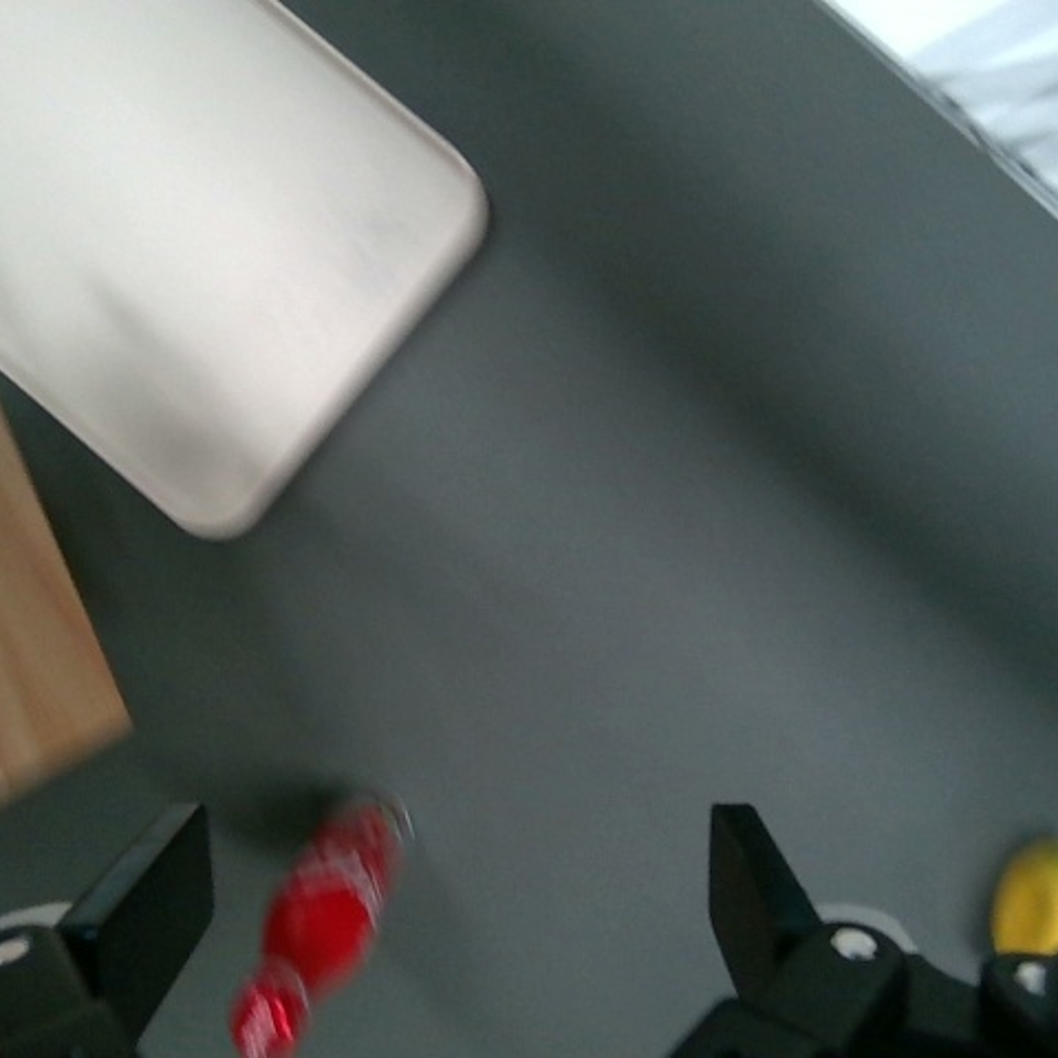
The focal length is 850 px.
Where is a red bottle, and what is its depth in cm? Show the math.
Position in the image: (325, 913)
Opposite edges: (269, 911), (368, 947)
Apparent size = sqrt((368 - 269)^2 + (947 - 911)^2) = 105 px
Real size: about 5.2 cm
Distance from the camera = focal length * real size / apparent size = 850 * 5.2 / 105 = 42.1 cm
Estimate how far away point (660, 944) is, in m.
0.52
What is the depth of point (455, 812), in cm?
52.5
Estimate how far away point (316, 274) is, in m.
0.50
